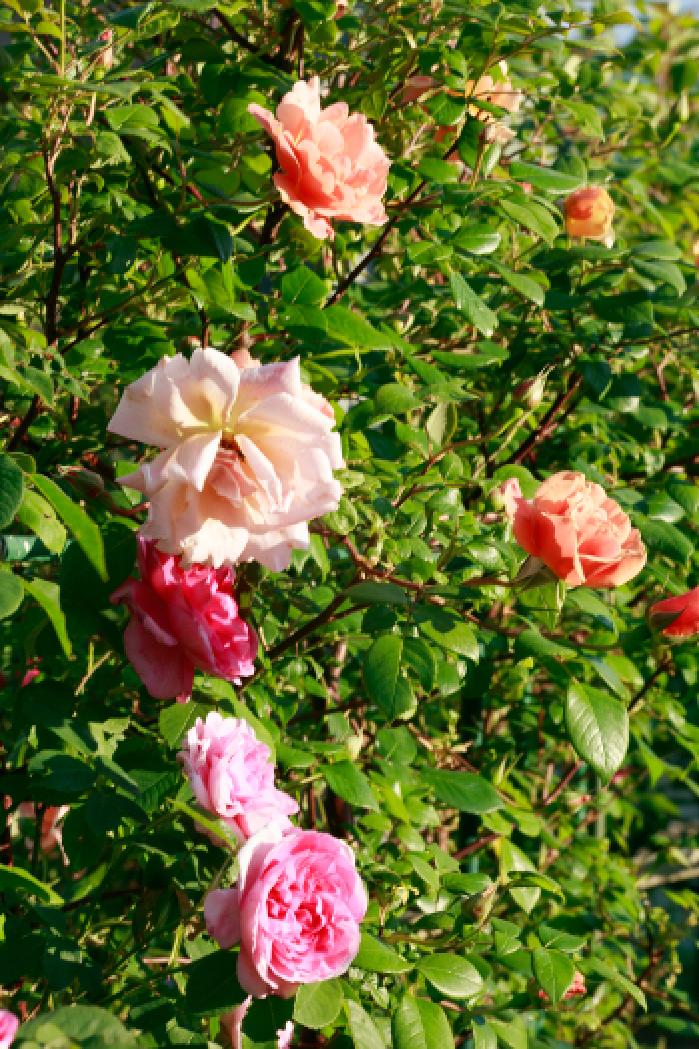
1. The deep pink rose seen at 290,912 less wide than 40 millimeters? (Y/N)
N.
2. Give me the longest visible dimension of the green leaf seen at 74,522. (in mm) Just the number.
48
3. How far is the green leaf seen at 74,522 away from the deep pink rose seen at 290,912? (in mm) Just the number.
186
